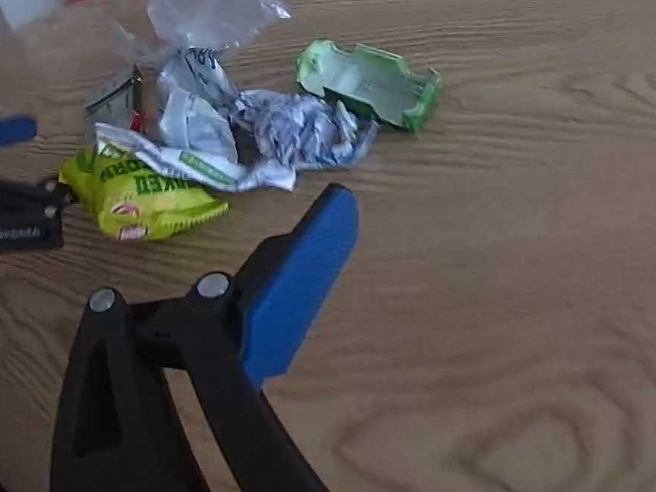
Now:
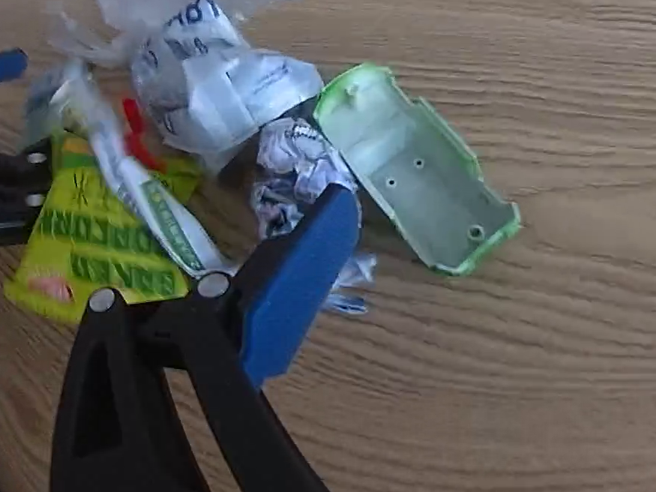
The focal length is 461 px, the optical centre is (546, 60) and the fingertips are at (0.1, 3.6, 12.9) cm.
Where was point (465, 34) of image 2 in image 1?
[411, 9]
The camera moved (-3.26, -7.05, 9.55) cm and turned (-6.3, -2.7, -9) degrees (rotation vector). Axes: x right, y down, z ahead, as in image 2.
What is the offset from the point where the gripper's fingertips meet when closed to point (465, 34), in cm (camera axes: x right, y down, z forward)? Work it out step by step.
Match in image 1: (411, 9)
Lens distortion: small
With the camera's turn undone = (411, 9) rotated by (6.3, 2.7, 9) degrees = (445, -61)
Parallax in y = -61 - 34 = -95 px
Pixels from centre = -61 - 60 = -121 px
Depth = (focal length * move down - pixels from centre * move ahead) / parallax = (461 * (-7.05) - (-121) * 9.55) / (-95) = (-3250.05 - (-1155.55)) / (-95) = -2094.5 / (-95) = 22.0 cm
Right of the camera = (x - centre x) * depth / focal length = (465 - 546) * 22.0 / 461 = -3.9 cm
Down from the camera = (y - centre y) * depth / focal length = (34 - 60) * 22.0 / 461 = -1.2 cm
From the fingertips = (right, down, depth) - fingertips = (-3.9, -1.2, 22.0) - (0.1, 3.6, 12.9) = (-4.0, -4.8, 9.1) cm
Is that point where the fingertips would close? no
